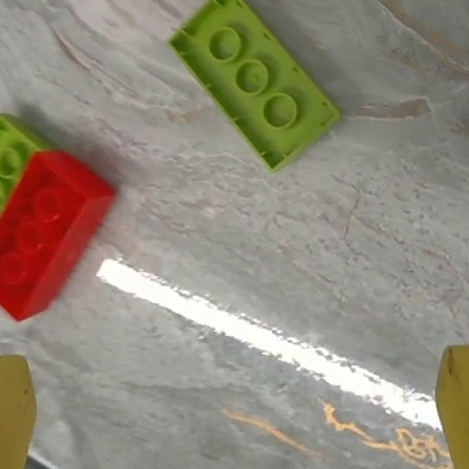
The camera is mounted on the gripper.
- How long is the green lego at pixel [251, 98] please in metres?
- 0.065 meters
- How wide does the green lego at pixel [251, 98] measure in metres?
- 0.032 meters
